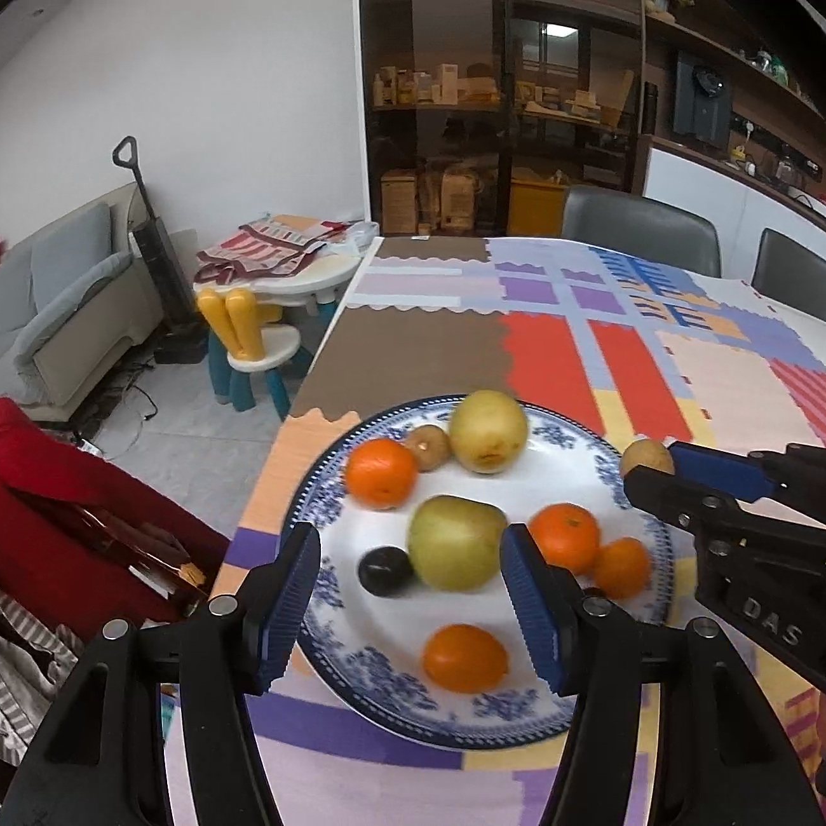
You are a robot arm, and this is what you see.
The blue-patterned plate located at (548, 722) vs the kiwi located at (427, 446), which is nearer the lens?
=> the blue-patterned plate
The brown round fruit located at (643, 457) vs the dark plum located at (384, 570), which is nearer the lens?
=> the brown round fruit
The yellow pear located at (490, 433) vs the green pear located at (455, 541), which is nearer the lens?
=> the green pear
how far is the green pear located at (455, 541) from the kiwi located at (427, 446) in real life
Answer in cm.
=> about 7.6 centimeters
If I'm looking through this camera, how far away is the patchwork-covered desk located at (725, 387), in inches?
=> about 11.8 inches
